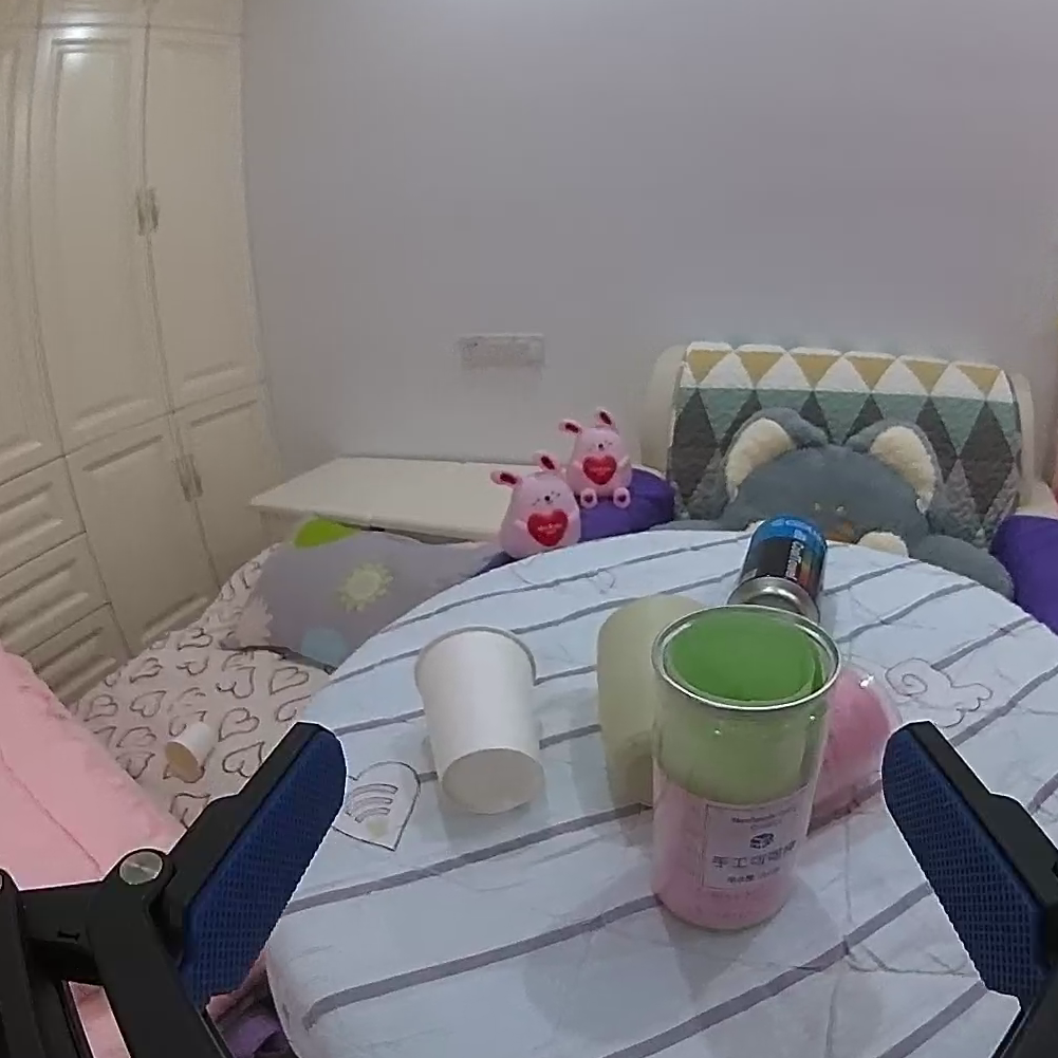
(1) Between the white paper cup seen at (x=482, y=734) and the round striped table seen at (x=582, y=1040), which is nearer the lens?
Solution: the round striped table
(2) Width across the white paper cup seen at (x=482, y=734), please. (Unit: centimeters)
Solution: around 6.1 cm
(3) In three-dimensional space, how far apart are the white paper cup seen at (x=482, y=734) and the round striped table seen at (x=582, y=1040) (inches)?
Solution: around 6.3 in
